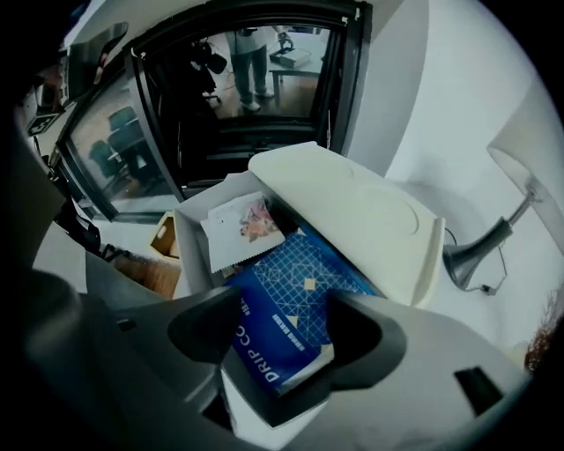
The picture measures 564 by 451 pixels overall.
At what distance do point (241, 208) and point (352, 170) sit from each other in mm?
167

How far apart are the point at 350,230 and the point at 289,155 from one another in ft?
0.460

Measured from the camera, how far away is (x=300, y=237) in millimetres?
135

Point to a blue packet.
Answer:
(290,299)

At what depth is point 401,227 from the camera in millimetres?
112

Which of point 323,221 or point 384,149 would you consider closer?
point 323,221

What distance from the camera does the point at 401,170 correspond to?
11.26 inches

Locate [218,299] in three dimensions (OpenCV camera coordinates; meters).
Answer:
(-0.036, 0.043, 0.064)

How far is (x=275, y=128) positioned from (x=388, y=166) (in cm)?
95.9

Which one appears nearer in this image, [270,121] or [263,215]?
[263,215]

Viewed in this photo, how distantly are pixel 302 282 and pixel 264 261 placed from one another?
1.62 inches

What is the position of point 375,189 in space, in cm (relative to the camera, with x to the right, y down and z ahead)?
(11.8, -4.2, 14.6)

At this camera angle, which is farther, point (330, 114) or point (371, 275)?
point (330, 114)

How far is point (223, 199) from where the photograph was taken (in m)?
0.194

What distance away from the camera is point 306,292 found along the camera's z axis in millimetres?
105

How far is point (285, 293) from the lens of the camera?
106mm

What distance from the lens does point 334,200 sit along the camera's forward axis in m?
0.136

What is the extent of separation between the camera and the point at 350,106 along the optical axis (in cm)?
37.9
